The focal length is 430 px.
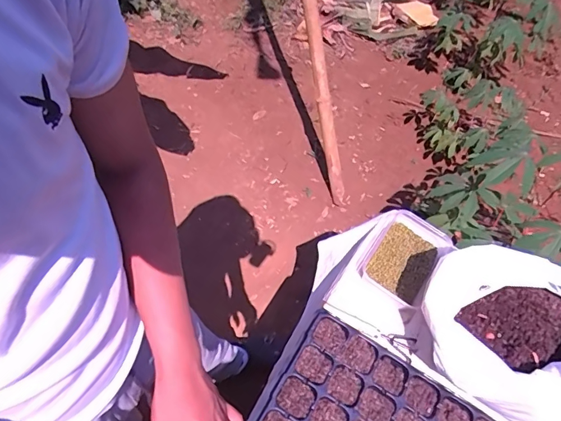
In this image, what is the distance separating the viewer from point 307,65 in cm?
238.6

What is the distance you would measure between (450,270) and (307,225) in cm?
109.7

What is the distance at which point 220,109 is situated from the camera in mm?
2148

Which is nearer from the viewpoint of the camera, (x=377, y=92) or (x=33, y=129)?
(x=33, y=129)

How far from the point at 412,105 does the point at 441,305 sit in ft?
5.875

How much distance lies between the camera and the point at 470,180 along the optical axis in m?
1.235

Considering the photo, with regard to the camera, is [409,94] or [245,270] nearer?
[245,270]

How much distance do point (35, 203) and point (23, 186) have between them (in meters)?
0.017

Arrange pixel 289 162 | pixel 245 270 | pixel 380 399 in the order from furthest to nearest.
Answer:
pixel 289 162 → pixel 245 270 → pixel 380 399

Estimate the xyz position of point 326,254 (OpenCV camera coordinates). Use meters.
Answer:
(0.099, 0.096, 0.927)

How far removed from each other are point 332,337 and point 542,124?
222.3cm

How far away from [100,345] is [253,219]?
4.343 ft

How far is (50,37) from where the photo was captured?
9.38 inches

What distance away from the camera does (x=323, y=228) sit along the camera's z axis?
1708mm

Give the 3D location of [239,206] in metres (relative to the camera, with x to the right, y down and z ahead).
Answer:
(-0.172, -0.015, 1.774)

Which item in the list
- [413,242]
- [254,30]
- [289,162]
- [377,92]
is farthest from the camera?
[254,30]

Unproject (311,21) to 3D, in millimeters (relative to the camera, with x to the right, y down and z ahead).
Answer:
(113, -688, 1548)

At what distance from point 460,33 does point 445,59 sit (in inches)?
9.22

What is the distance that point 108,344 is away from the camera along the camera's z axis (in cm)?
41.6

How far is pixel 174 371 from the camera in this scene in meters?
0.459

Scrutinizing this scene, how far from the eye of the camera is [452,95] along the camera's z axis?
7.262 feet

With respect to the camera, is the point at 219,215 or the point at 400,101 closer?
the point at 219,215

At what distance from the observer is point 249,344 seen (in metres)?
1.389
